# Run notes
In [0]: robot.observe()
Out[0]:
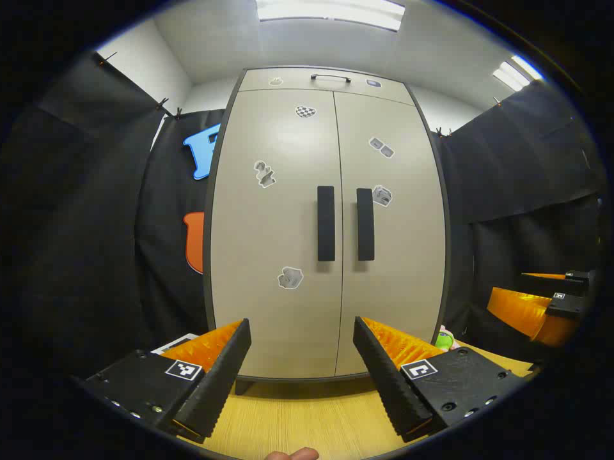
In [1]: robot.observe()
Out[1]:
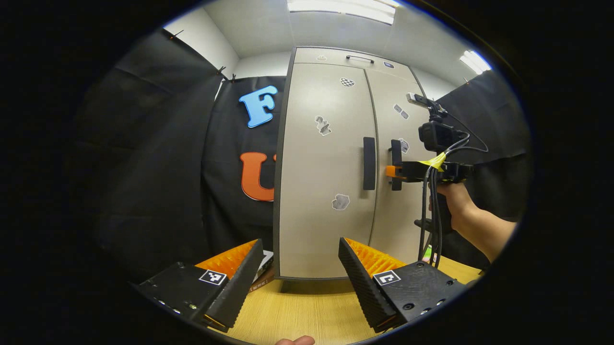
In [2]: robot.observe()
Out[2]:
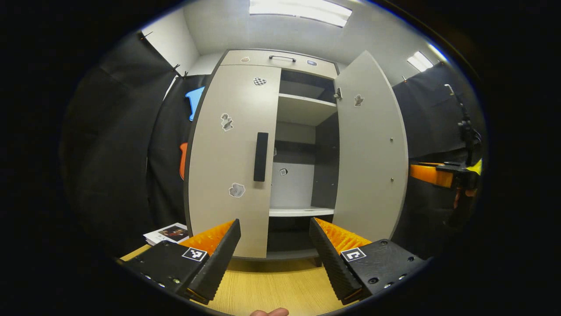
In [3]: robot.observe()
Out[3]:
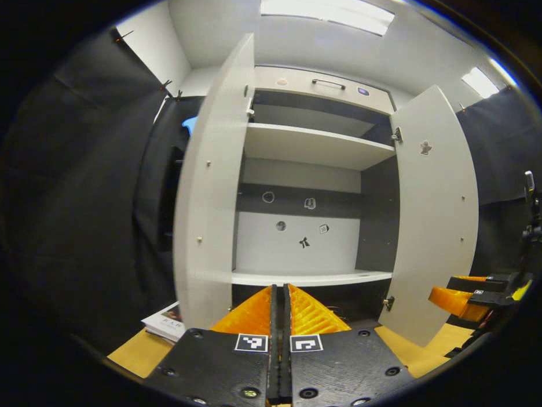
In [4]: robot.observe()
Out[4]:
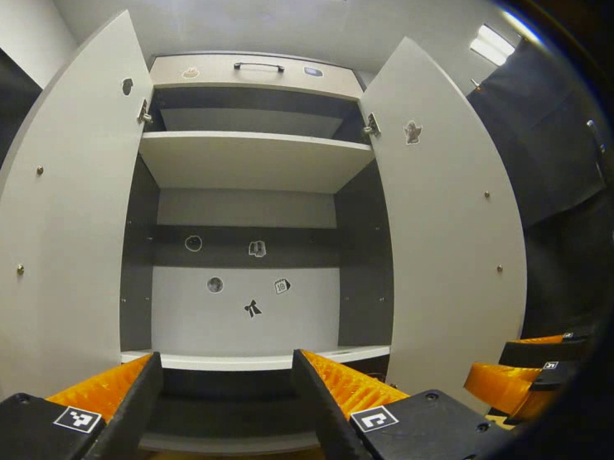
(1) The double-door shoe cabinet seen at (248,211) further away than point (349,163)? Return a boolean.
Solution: true
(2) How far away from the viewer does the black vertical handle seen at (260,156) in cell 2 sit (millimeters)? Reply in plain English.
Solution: Roughly 350 millimeters.
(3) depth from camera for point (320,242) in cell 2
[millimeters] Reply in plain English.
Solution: About 102 millimeters from the camera.
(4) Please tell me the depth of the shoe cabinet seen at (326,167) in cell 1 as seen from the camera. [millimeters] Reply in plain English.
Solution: It's roughly 365 millimeters from the lens.
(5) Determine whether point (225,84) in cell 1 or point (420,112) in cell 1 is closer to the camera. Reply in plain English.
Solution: It's point (420,112) in cell 1.
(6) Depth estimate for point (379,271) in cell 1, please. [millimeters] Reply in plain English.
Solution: Roughly 76 millimeters from the viewpoint.
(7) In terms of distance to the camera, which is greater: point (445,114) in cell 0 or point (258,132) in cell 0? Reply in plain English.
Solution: I'd go with point (445,114) in cell 0.
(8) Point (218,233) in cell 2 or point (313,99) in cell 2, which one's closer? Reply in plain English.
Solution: It's point (218,233) in cell 2.
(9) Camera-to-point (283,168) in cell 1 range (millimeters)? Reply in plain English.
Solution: Its depth is about 363 millimeters.
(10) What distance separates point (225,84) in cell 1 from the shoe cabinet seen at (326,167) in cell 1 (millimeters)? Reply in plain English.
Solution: About 1009 millimeters, straight-line.
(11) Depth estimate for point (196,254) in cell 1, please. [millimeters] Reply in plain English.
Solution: Depth: 562 millimeters.
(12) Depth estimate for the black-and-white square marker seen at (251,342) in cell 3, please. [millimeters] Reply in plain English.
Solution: Close to 62 millimeters.
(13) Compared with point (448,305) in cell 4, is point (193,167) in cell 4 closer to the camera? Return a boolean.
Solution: false
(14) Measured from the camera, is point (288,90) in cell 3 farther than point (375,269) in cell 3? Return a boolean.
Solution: false
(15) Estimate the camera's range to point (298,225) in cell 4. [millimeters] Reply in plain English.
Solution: The depth is 641 millimeters.
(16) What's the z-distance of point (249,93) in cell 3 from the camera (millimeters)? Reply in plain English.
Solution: It's about 350 millimeters away.
